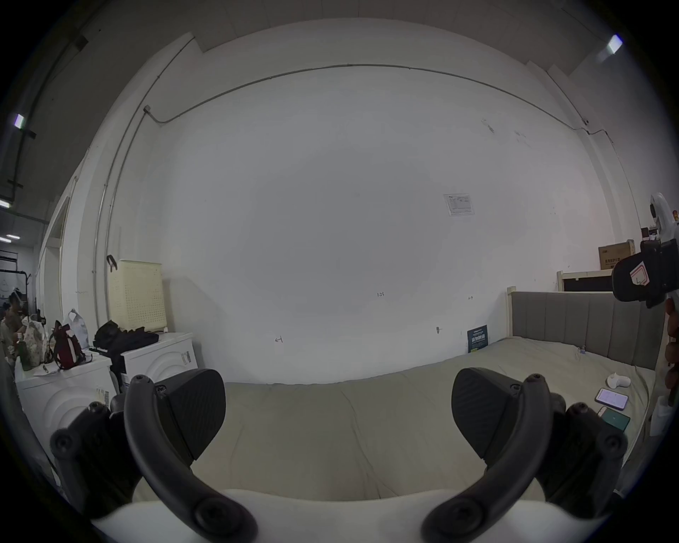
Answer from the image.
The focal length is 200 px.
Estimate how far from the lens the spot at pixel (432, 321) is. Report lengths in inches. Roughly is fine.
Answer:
45 inches
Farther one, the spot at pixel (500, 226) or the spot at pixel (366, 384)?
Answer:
The spot at pixel (500, 226)
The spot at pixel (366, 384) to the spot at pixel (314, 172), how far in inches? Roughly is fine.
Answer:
52 inches
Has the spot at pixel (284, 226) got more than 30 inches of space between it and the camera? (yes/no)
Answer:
Yes
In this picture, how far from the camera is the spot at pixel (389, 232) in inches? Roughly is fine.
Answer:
46 inches
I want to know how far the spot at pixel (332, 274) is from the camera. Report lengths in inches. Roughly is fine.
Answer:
46 inches
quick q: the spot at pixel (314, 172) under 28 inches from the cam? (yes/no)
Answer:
No
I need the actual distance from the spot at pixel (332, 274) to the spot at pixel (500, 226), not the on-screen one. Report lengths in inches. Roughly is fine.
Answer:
51 inches
